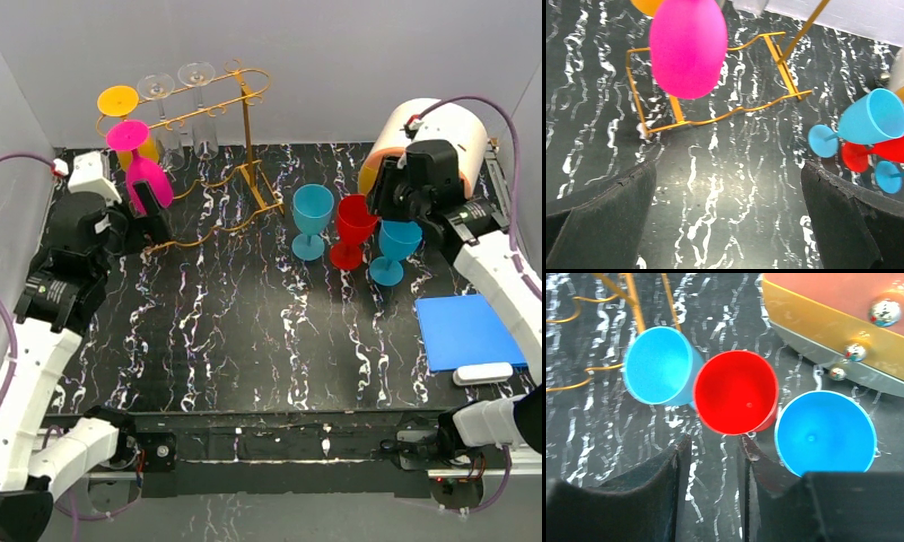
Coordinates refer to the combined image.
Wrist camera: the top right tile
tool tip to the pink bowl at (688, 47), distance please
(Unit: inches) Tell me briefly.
The gap from the gripper tips to the pink bowl at (688, 47) is around 4.9 in.
